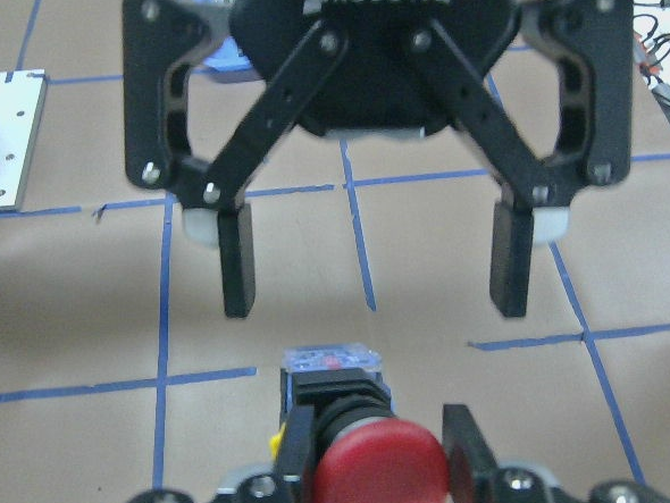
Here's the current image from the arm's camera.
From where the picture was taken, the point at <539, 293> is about 0.625 meters away.
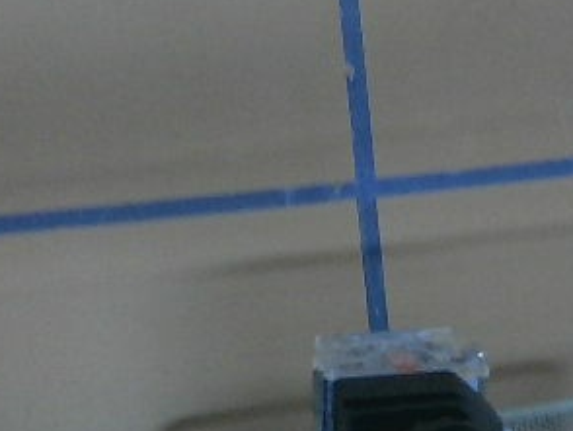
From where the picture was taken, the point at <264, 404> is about 0.477 meters away.
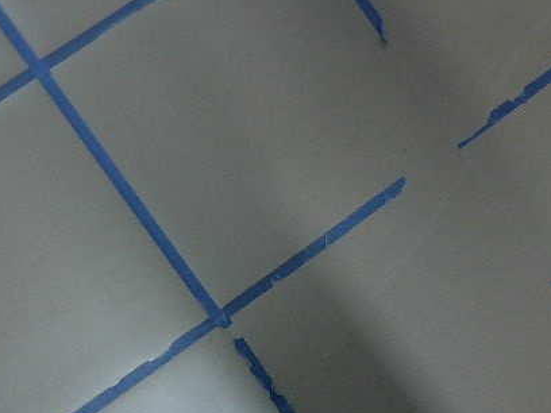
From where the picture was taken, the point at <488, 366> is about 0.506 meters away.
